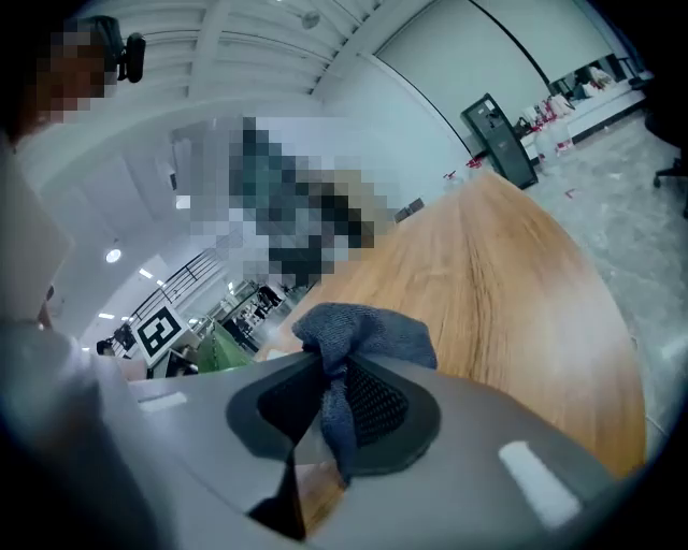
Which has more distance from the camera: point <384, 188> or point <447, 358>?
point <384, 188>
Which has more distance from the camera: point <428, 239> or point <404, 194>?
point <404, 194>
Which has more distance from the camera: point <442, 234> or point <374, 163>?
point <374, 163>
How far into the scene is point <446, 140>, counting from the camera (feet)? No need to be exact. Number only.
5
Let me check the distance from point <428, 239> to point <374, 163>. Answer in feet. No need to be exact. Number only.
9
